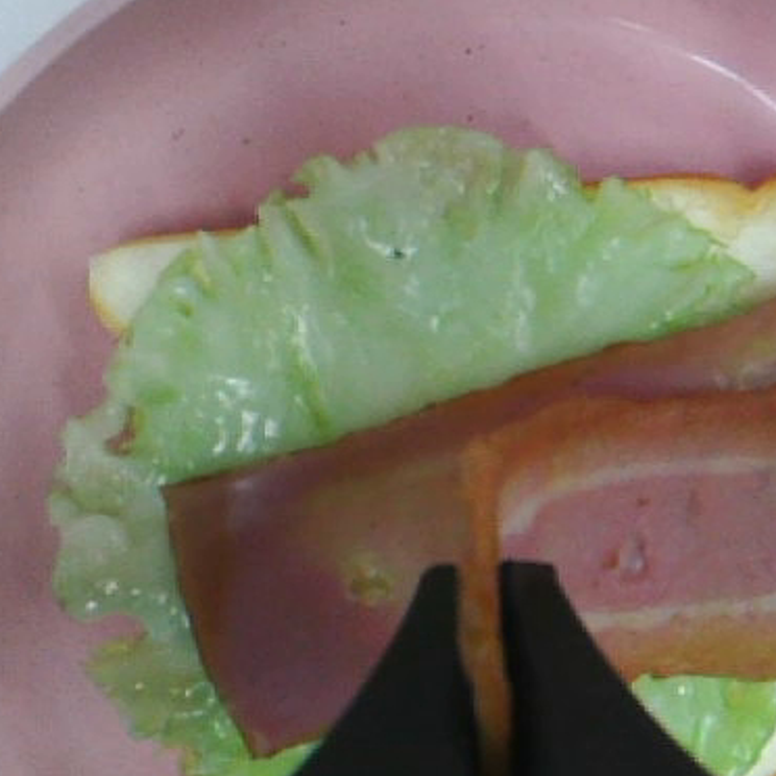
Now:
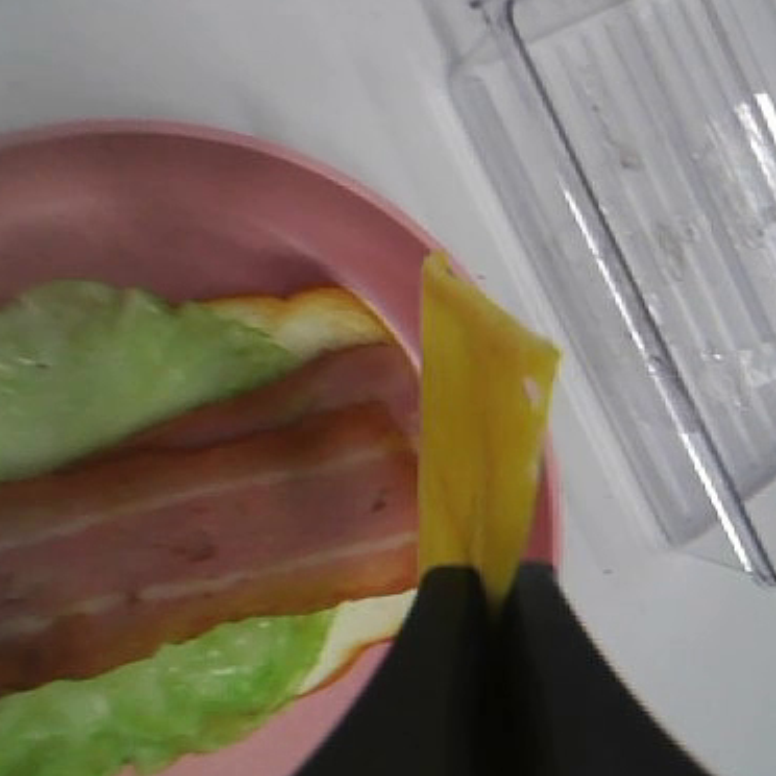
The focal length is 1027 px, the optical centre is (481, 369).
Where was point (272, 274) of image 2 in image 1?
[727, 147]
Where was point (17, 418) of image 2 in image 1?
[360, 331]
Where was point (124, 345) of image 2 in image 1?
[518, 234]
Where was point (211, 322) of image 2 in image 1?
[641, 213]
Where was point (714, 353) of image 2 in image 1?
out of view
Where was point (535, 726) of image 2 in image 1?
on the gripper
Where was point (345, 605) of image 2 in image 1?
out of view
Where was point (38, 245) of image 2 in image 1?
[404, 75]
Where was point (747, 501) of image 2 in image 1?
out of view
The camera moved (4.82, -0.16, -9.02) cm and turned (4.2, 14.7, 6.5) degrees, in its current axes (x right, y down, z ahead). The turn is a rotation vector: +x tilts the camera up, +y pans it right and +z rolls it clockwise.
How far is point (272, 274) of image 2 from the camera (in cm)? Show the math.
Match in image 1: (727, 147)
Lens distortion: small
Corrected for the turn = (727, 147) rotated by (-4.2, -14.7, -6.5) degrees = (437, 219)
Parallax in x = 437 − 272 = 165 px
Pixels from centre = 437 − 481 = -44 px
Depth = (focal length × move right − pixels from centre × move ahead) ÷ parallax = (1027 × 4.82 − (-44) × (-9.02)) ÷ 165 = (4950.14 − 396.88) ÷ 165 = 4553.26 ÷ 165 = 27.6 cm
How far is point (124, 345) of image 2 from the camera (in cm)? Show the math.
Match in image 1: (518, 234)
Lens distortion: small
Corrected for the turn = (518, 234) rotated by (-4.2, -14.7, -6.5) degrees = (240, 320)
Parallax in x = 240 − 124 = 116 px
Pixels from centre = 240 − 481 = -241 px
Depth = (focal length × move right − pixels from centre × move ahead) ÷ parallax = (1027 × 4.82 − (-241) × (-9.02)) ÷ 116 = (4950.14 − 2173.82) ÷ 116 = 2776.32 ÷ 116 = 23.9 cm
